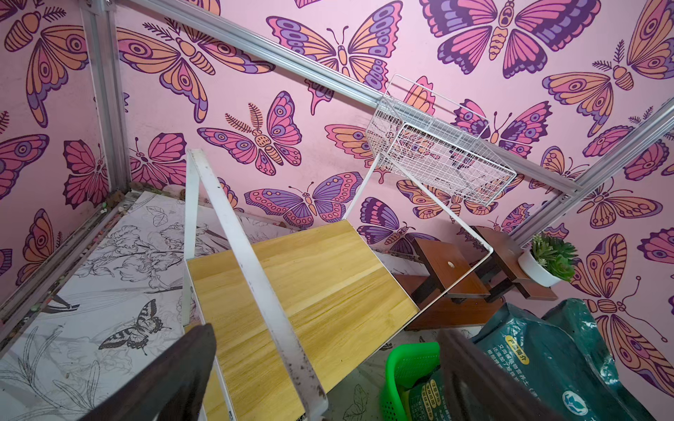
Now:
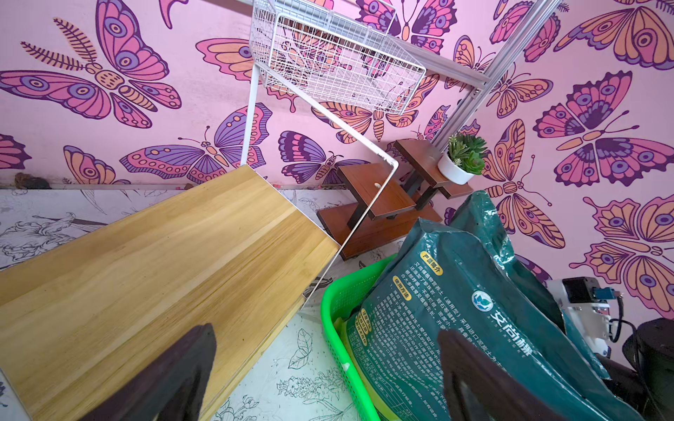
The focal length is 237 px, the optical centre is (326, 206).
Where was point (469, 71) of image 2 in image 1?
[558, 177]
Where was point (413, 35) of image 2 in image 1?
[501, 140]
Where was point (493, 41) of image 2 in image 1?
[586, 155]
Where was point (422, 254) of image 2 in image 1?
[508, 338]
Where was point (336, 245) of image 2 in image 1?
[416, 307]
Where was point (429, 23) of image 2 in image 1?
[519, 132]
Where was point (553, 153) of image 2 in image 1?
[666, 280]
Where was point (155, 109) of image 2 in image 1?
[282, 164]
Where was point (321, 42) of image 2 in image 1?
[417, 136]
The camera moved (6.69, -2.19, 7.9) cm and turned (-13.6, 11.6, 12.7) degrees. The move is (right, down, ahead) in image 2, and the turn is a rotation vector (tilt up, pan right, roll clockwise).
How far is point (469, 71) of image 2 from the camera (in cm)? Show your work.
In image 1: (558, 177)
Lens distortion: small, but non-square pixels can throw off triangulation
Depth by eye ~ 61.7 cm
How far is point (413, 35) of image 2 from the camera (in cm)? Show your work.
In image 1: (501, 140)
Lens distortion: small, but non-square pixels can throw off triangulation
Depth by eye ~ 53.4 cm
